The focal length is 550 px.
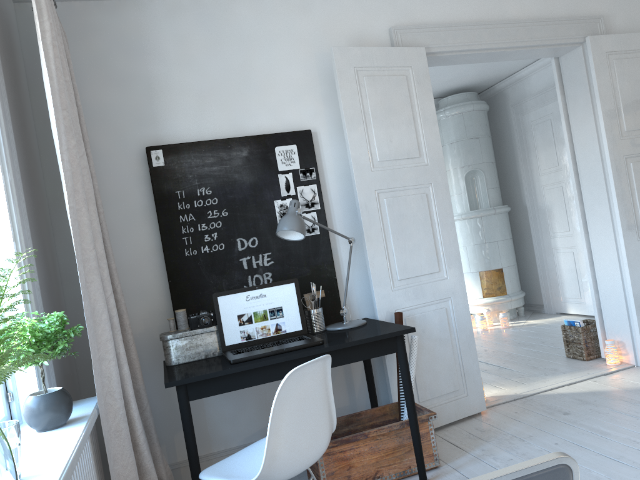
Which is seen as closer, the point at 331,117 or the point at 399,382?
the point at 399,382

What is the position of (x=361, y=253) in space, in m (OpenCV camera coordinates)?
(0.25, 0.02, 3.40)

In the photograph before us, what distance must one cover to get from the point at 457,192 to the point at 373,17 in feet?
11.3

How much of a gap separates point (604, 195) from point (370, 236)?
1.91 m

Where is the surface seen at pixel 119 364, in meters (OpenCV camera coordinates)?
(-0.83, 0.48, 2.31)

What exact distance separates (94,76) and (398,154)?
178 cm

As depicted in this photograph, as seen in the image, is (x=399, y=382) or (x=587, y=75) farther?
(x=587, y=75)

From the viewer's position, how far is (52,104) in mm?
2091

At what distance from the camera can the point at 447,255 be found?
3.46 m

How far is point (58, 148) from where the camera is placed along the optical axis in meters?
2.25

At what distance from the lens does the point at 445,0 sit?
3.64 meters

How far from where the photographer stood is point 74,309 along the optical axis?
293cm

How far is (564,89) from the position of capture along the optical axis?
418 centimetres

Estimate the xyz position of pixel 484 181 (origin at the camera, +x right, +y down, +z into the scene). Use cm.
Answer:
(193, -80, 648)

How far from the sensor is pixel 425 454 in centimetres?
280

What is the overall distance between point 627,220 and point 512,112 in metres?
3.04

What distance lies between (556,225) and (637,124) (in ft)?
7.71

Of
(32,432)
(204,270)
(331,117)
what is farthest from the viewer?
(331,117)

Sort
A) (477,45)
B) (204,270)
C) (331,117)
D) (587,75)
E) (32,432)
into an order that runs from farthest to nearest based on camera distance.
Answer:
(587,75) > (477,45) > (331,117) > (204,270) > (32,432)

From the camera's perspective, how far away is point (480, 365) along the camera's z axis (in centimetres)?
468

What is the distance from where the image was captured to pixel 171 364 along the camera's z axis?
8.87 ft

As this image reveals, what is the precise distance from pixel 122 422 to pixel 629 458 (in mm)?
2275

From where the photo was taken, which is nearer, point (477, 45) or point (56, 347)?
point (56, 347)
